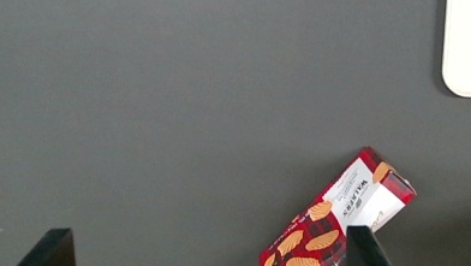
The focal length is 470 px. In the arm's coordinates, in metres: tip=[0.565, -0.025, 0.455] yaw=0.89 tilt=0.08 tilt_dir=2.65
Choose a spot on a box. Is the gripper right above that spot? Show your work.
Box: at (337, 234)
Where the gripper would land: (235, 93)
Error right in the picture ≈ 0.120 m
Error up in the picture ≈ -0.159 m
Picture right, in the arm's axes = (cos(yaw), sin(yaw)) = (cos(0.89), sin(0.89)) = (0.629, 0.777)
Picture up, in the arm's axes = (-sin(yaw), cos(yaw)) = (-0.777, 0.629)
Move = error right × picture right + error up × picture up = 0.120 × (0.629, 0.777) + (-0.159) × (-0.777, 0.629) = (0.199, -0.007) m
Goal = tip + move = (0.565, -0.025) + (0.199, -0.007) = (0.764, -0.032) m
Distance to move = √(0.199² + (-0.007)²) = 0.199 m
Lined up (within 0.02 m)? 0.199 ≥ 0.02, so no
